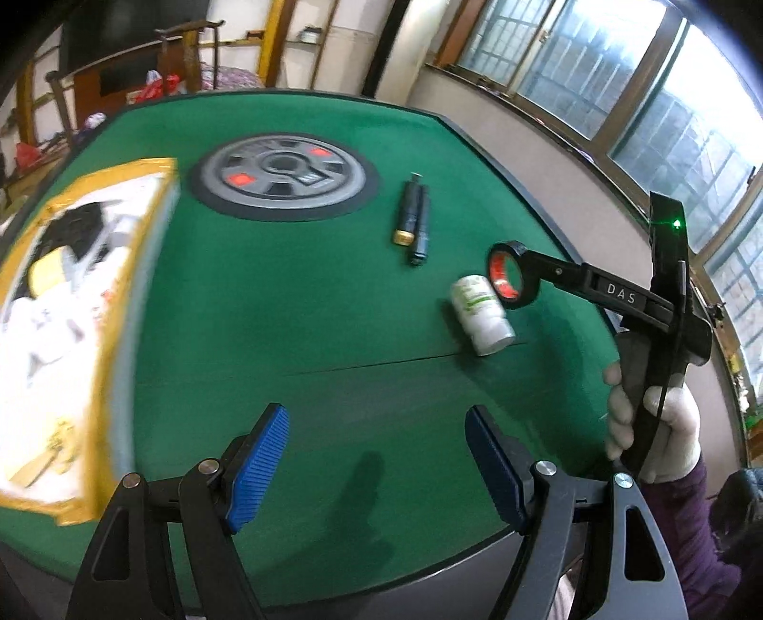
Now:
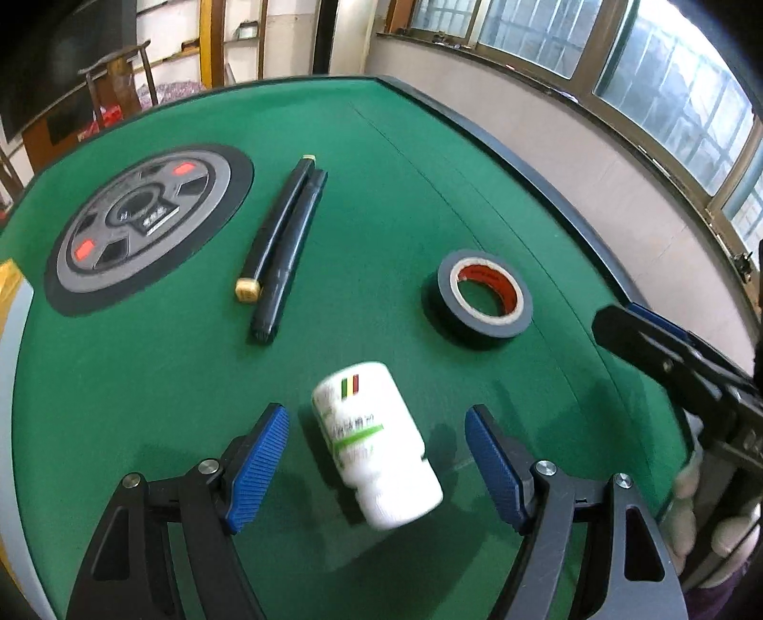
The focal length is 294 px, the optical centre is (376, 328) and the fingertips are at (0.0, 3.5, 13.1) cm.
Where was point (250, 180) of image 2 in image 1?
[378, 178]
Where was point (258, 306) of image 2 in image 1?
[409, 247]
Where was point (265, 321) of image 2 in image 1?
[418, 252]
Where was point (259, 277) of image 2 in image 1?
[412, 232]
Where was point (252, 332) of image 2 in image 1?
[409, 257]
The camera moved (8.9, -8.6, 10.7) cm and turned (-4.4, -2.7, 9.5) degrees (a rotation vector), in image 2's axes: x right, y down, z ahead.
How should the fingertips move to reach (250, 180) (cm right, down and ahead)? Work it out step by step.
Same point in image 1: (378, 178)
Lens distortion: too large to triangulate
Estimated depth ≈ 20.6 cm
Right of the camera ≈ -10.5 cm
Down from the camera ≈ -12.3 cm
Offset = (right, down, depth) - fingertips = (-10.5, -12.3, 20.6) - (0.0, 3.5, 13.1) = (-10.5, -15.8, 7.5) cm
Between the fingers? no
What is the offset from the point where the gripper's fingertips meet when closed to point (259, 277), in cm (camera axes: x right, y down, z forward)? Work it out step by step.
Same point in image 1: (412, 232)
Lens distortion: small
With the camera's turn undone = (412, 232) rotated by (4.4, 2.7, -9.5) degrees = (408, 200)
Parallax in x = 408 - 259 = 149 px
Pixels from centre = 408 - 376 = 32 px
Depth = (focal length × move right - pixels from centre × move ahead) / parallax = (294 × 8.9 - 32 × 10.7) / 149 = (2616.6 - 342.4) / 149 = 2274.2 / 149 = 15.3 cm
Right of the camera ≈ -6.5 cm
Down from the camera ≈ -2.9 cm
Offset = (right, down, depth) - fingertips = (-6.5, -2.9, 15.3) - (0.0, 3.5, 13.1) = (-6.5, -6.4, 2.2) cm
Between the fingers? no
